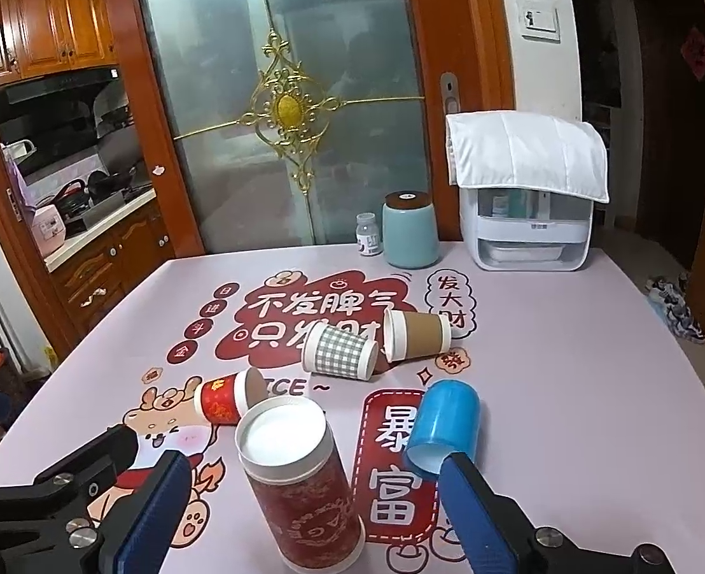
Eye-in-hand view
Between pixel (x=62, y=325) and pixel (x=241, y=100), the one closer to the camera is pixel (x=241, y=100).
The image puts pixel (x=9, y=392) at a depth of 1081 mm.
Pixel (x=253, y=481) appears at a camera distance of 231 mm.
